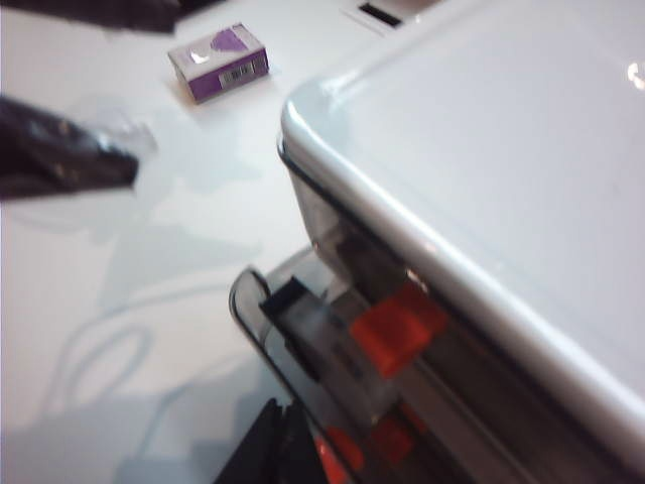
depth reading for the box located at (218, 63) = 0.394 meters
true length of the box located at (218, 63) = 0.077 meters
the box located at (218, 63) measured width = 0.054 meters
